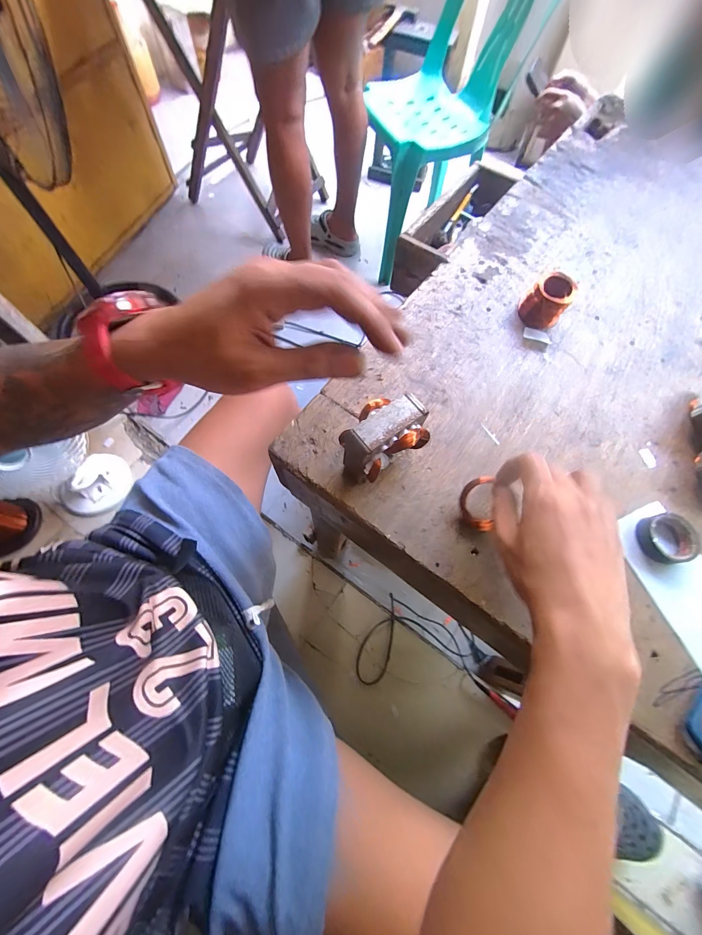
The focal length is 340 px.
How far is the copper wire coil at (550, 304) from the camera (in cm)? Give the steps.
Opposite edges: (567, 275), (526, 327)
Actual size ≈ 8.2 cm
Size in the image = √((567 − 526)² + (327 − 275)²) = 66 px
Distance = focal length × actual size ÷ size in the image = 340 × 8.2 ÷ 66 = 42.2 cm
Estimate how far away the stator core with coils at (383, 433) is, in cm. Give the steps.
Opposite edges: (343, 470), (428, 410)
Actual size ≈ 9.8 cm
Size in the image = √((428 − 343)² + (470 − 410)²) = 104 px
Distance = focal length × actual size ÷ size in the image = 340 × 9.8 ÷ 104 = 32.0 cm
